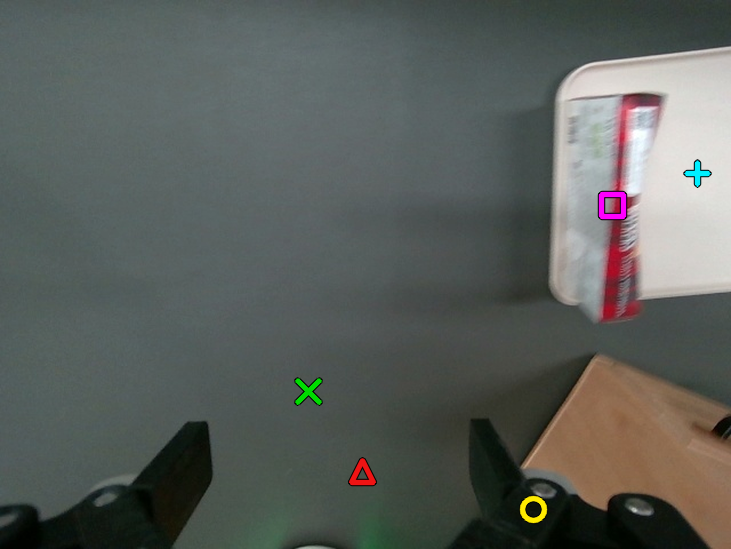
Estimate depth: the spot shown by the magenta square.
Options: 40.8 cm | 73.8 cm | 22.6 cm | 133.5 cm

40.8 cm

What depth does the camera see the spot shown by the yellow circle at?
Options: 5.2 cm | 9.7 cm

9.7 cm

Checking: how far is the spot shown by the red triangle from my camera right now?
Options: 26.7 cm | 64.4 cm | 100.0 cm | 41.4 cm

64.4 cm

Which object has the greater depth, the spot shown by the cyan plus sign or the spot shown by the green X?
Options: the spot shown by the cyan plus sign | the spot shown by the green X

the spot shown by the green X

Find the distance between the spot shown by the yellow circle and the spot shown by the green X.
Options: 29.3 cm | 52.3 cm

52.3 cm

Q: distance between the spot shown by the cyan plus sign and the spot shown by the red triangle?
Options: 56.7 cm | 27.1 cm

56.7 cm

